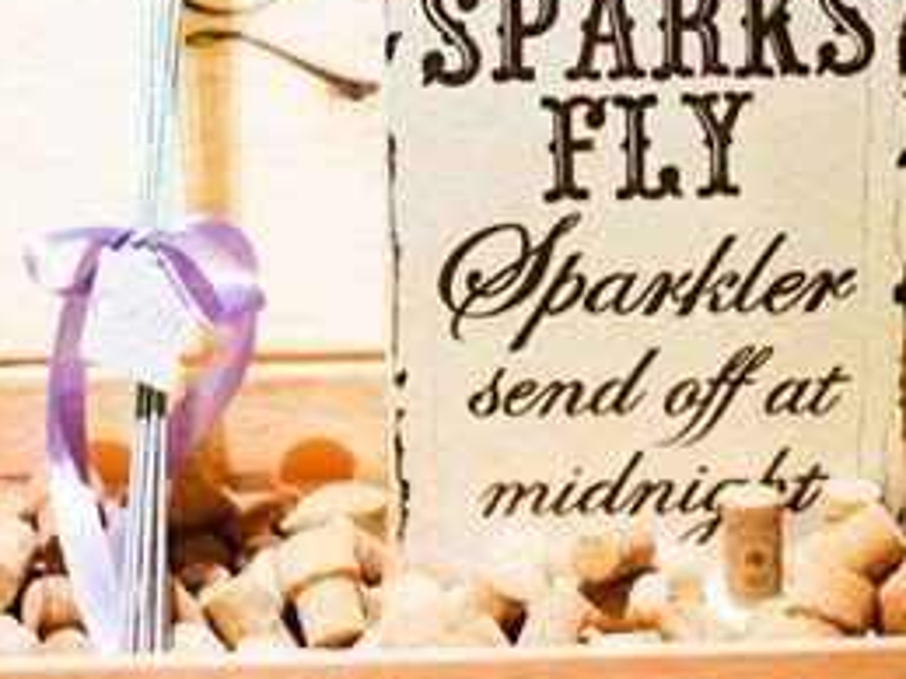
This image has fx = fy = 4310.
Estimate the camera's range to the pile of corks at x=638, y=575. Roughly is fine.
~154 centimeters
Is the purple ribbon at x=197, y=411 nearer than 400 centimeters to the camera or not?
Yes
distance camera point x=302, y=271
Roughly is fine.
~165 centimeters
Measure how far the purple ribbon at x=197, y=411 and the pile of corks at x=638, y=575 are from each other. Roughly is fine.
~17 centimeters
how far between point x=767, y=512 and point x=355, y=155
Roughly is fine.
~24 centimeters
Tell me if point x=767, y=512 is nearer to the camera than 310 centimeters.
Yes
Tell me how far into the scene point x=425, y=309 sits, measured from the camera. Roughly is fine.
~153 centimeters
